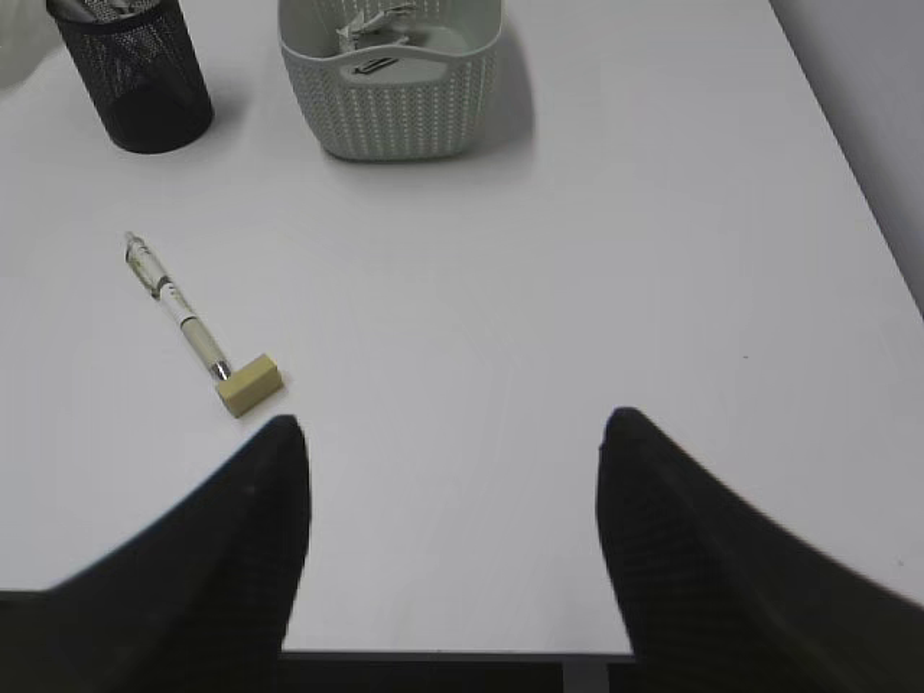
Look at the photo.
the eraser at (249, 384) lateral offset from jaws: Left by 11 cm
axial distance tip to the eraser at (249, 384): 23 cm
